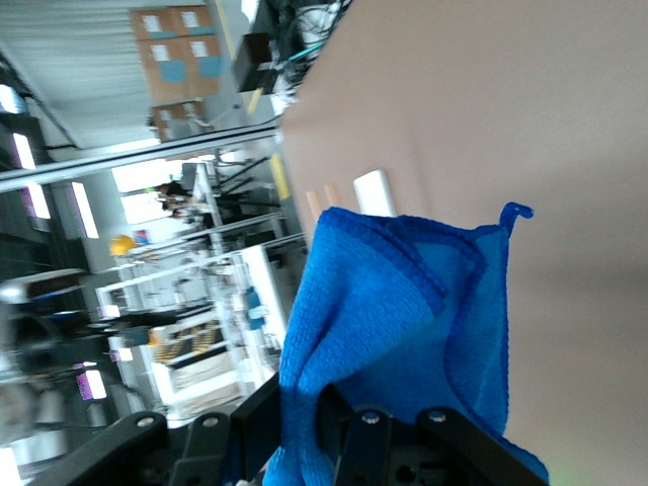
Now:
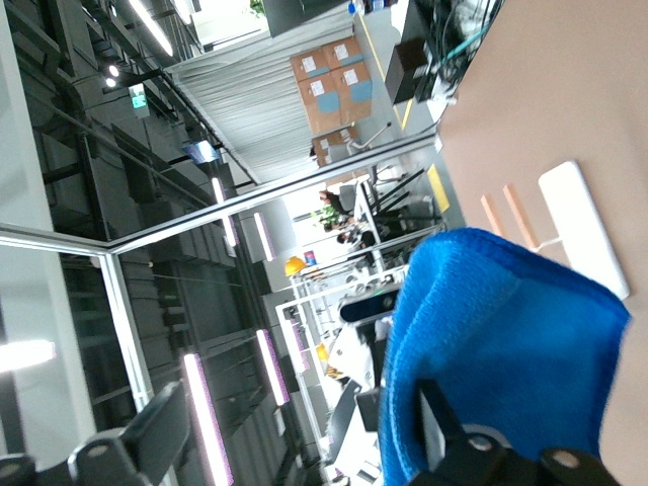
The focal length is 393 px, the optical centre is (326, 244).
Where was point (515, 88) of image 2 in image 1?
[342, 101]
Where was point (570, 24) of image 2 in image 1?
[382, 61]
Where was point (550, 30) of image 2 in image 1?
[368, 61]
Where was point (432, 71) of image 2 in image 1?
[276, 68]
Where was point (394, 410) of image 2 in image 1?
moved
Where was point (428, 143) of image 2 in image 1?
[270, 134]
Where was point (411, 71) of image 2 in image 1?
[256, 64]
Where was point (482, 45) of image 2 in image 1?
[319, 57]
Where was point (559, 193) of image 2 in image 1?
[368, 196]
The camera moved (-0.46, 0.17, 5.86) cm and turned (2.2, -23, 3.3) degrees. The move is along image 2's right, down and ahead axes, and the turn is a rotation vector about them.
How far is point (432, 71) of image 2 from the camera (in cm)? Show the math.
Same point in image 1: (276, 68)
Lens distortion: small
With the camera's turn undone = (276, 68) rotated by (-2.2, 23, -3.3) degrees = (426, 80)
Disparity in y = 80 - 71 = 9 px, too small to triangulate
Depth ~ 99.1 cm
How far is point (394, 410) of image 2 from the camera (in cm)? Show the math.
Same point in image 1: it moved, so can't triangulate
Depth ~ 13.9 cm
